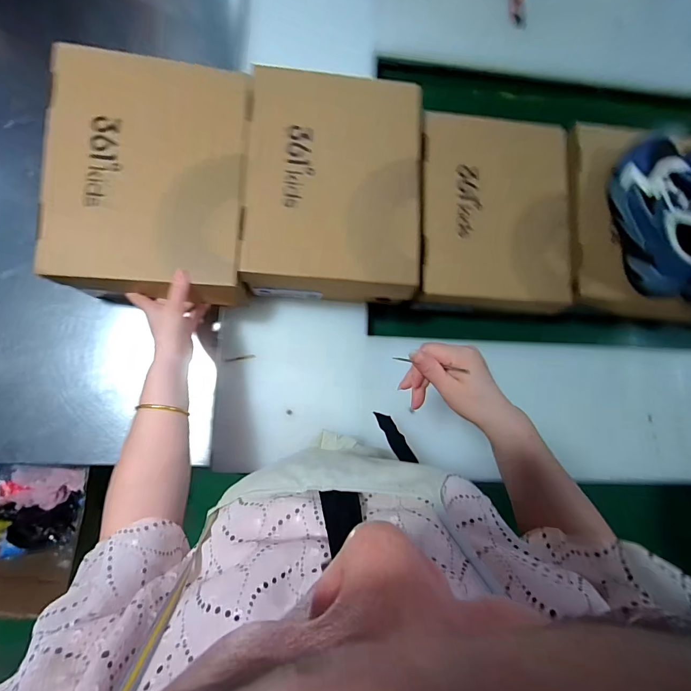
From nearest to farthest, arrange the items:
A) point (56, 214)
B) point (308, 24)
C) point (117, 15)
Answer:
1. point (56, 214)
2. point (308, 24)
3. point (117, 15)

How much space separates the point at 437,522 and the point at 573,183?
63.5 cm

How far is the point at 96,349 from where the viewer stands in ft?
1.87

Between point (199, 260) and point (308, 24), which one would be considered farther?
point (308, 24)

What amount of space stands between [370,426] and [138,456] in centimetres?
34.5

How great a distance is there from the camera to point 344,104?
55.3 cm

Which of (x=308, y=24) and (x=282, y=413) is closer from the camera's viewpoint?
(x=282, y=413)

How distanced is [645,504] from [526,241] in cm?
100.3

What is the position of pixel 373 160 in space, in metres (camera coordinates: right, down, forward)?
(0.040, -0.266, 0.540)

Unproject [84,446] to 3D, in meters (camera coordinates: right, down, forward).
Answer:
(-0.401, 0.156, 0.554)

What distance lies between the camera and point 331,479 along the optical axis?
308 millimetres

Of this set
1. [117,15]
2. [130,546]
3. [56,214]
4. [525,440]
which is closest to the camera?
[130,546]

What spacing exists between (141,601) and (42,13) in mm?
1285

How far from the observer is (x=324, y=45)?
2.307ft

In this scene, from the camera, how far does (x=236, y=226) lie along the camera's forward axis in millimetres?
502

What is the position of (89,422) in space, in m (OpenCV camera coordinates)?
(-0.394, 0.119, 0.557)

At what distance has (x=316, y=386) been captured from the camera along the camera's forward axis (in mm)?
621

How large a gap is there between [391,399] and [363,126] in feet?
1.40

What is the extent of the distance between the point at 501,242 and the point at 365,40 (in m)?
0.47

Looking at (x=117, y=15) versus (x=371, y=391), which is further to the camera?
(x=117, y=15)

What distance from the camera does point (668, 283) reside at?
56.7 cm

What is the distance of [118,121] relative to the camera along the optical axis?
497 millimetres

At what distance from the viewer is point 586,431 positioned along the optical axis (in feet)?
2.67
